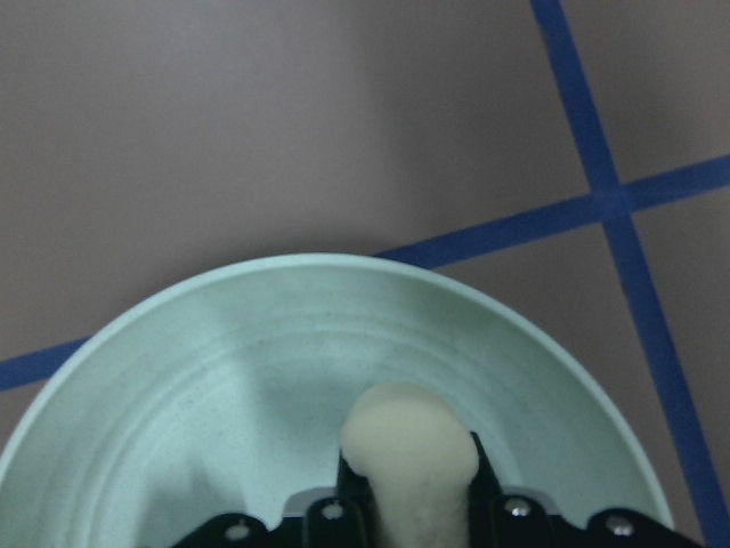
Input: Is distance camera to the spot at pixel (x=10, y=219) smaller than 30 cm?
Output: yes
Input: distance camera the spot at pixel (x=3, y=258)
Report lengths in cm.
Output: 18.0 cm
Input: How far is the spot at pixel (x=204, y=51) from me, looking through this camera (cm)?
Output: 18.3 cm
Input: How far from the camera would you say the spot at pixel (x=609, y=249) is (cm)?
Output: 17.3 cm
